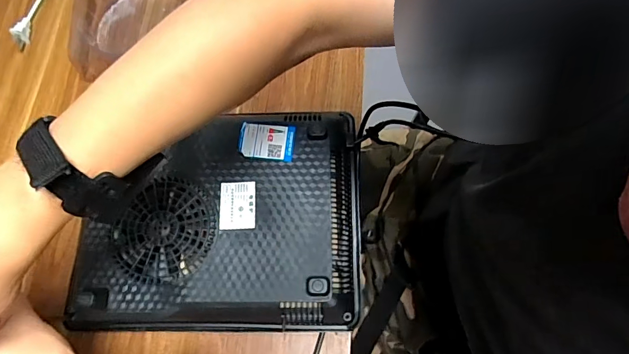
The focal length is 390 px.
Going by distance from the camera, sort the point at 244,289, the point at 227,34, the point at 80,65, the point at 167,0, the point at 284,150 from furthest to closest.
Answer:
1. the point at 167,0
2. the point at 80,65
3. the point at 284,150
4. the point at 244,289
5. the point at 227,34

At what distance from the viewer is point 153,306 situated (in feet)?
1.411

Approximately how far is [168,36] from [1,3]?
59.8 cm

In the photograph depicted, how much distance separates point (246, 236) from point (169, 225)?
0.091 metres

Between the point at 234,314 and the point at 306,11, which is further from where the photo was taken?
the point at 234,314

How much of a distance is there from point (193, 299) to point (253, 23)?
0.306m

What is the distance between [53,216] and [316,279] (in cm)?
25.3

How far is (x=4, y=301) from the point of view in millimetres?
256

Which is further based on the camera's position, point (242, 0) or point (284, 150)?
point (284, 150)

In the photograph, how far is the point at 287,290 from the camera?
420mm

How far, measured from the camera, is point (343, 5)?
0.249 m

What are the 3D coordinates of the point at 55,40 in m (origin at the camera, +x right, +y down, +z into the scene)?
(-0.393, -0.208, 0.592)

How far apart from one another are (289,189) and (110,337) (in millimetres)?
273

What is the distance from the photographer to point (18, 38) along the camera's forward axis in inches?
23.01

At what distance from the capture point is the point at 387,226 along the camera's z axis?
66.8cm

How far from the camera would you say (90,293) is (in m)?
0.421

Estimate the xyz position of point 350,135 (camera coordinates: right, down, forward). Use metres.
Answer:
(0.046, -0.052, 0.497)

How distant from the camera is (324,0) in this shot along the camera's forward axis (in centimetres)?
24.6

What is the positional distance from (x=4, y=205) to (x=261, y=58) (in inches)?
6.88

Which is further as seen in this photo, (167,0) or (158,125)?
(167,0)

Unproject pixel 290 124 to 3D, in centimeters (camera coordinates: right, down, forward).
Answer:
(-2.9, -6.4, 47.7)

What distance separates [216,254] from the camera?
43.5 centimetres

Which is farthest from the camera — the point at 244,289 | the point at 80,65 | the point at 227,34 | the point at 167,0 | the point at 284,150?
the point at 167,0
